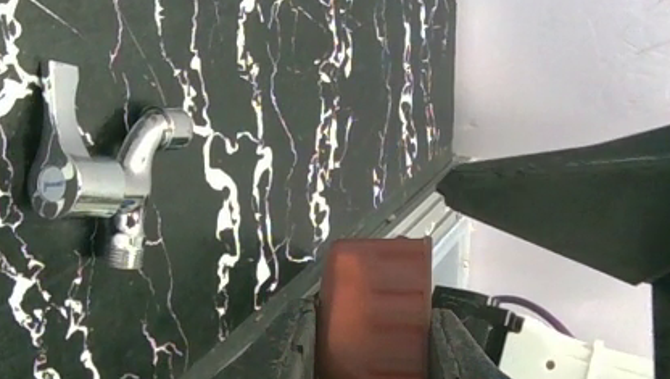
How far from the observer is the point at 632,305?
787mm

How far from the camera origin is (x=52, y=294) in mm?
329

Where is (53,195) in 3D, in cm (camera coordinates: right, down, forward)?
(-11.7, 0.3, 30.0)

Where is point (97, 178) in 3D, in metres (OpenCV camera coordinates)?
(-0.101, -0.004, 0.306)

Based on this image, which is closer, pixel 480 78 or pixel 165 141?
pixel 165 141

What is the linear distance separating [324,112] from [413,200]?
0.212 m

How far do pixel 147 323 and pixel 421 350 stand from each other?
0.943 ft

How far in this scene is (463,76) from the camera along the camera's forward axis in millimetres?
767

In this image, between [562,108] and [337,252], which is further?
[562,108]

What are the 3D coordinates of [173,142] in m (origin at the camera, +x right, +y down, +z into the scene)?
(-0.080, -0.023, 0.356)

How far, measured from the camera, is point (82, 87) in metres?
0.326

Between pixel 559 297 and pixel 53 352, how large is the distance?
2.124 feet

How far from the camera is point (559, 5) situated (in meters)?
0.702

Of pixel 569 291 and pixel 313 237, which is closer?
pixel 313 237

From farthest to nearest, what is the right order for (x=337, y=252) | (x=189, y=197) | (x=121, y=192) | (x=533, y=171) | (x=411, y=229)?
(x=411, y=229) > (x=189, y=197) > (x=121, y=192) > (x=533, y=171) > (x=337, y=252)

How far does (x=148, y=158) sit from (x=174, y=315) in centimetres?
10.8

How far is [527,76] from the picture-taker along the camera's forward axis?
74.8 cm

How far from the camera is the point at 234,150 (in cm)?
43.0

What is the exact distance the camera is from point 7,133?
0.972 feet

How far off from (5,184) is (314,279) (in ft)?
0.936

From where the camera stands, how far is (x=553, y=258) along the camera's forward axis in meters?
0.817

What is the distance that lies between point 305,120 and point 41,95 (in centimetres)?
21.4

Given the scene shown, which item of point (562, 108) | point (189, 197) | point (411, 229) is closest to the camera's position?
point (189, 197)
